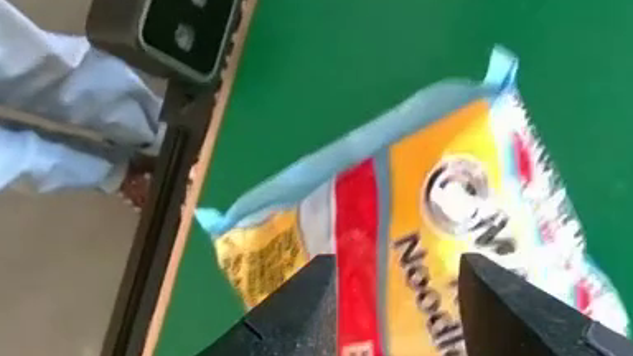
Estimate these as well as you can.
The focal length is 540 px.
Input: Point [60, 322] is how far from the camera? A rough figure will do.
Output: 1283 millimeters
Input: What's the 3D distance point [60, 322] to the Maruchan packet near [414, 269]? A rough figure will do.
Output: 1331 millimeters
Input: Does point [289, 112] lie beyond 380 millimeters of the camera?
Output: Nope
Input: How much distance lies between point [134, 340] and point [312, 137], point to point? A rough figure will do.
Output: 116 millimeters
